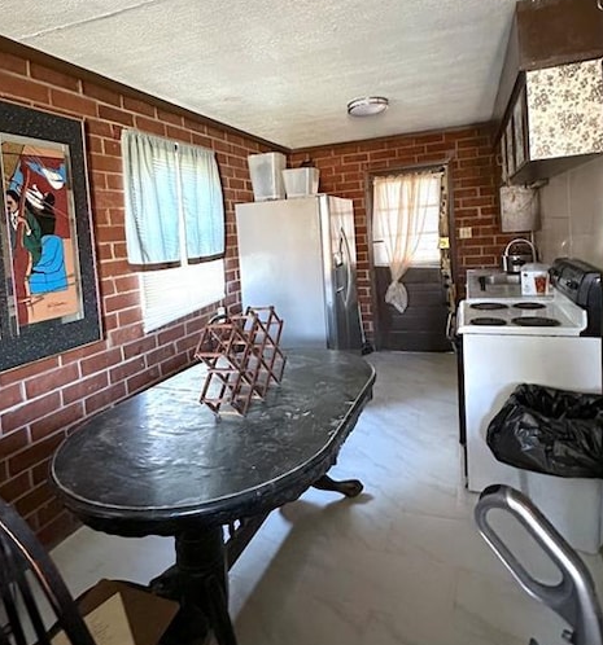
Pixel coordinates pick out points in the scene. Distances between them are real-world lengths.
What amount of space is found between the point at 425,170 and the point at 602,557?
405cm

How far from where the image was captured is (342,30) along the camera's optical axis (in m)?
2.47

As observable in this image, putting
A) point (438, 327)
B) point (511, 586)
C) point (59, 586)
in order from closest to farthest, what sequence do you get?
1. point (59, 586)
2. point (511, 586)
3. point (438, 327)

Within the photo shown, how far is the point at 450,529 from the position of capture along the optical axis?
237cm

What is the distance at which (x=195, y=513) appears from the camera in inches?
48.4

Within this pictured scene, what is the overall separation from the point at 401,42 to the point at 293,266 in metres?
2.05

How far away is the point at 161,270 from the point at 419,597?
235 cm

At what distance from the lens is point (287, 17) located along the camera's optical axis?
2.29m

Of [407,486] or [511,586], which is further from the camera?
[407,486]

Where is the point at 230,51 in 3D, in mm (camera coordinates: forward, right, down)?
(2665, -332, -1260)

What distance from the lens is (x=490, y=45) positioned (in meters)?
2.81

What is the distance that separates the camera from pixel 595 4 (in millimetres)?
2147

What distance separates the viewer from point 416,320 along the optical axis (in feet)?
18.4

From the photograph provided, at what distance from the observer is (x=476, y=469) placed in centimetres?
262

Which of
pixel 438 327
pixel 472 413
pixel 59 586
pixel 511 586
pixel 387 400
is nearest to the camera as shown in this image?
pixel 59 586

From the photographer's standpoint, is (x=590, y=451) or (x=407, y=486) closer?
(x=590, y=451)

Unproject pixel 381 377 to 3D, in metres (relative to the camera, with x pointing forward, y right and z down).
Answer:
(4.80, 0.71, 0.49)

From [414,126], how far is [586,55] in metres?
2.76

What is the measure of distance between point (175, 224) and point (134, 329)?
79 cm

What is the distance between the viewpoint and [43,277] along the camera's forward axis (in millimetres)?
2497

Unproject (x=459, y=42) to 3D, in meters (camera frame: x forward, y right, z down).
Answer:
(2.74, 0.76, -1.34)

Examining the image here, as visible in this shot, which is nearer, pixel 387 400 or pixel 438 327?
pixel 387 400

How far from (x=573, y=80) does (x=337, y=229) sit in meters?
2.72
